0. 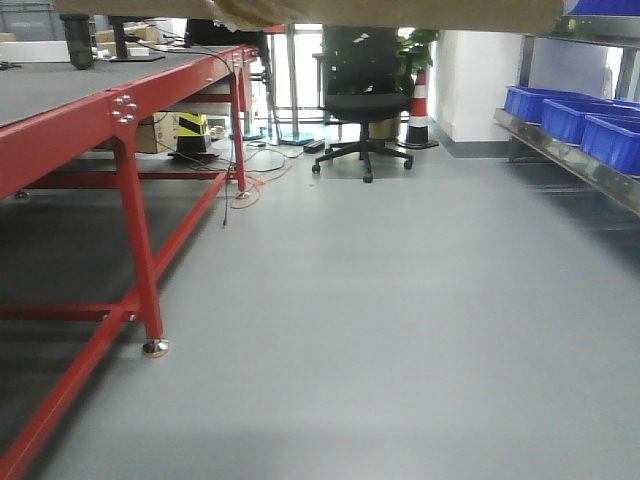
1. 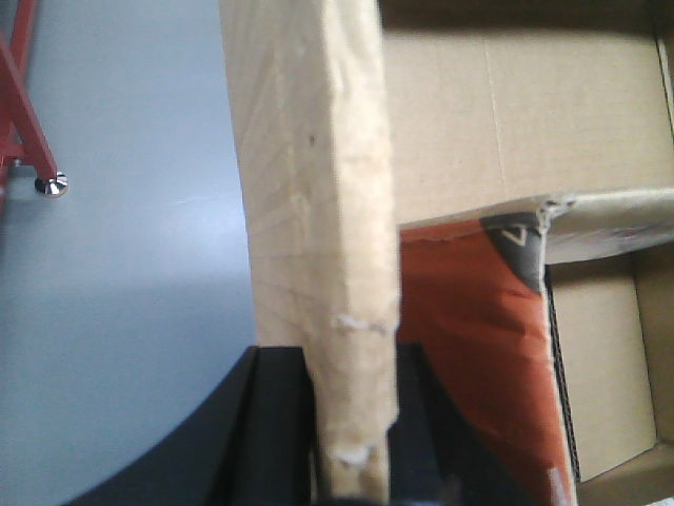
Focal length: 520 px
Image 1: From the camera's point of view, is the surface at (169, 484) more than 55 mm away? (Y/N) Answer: Y
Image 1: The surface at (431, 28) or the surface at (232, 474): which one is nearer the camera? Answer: the surface at (232, 474)
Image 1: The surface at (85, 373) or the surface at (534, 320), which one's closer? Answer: the surface at (534, 320)
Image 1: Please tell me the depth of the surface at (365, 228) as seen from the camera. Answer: about 90 mm
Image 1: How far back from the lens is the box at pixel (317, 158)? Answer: about 96 mm
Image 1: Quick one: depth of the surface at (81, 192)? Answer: about 1331 mm
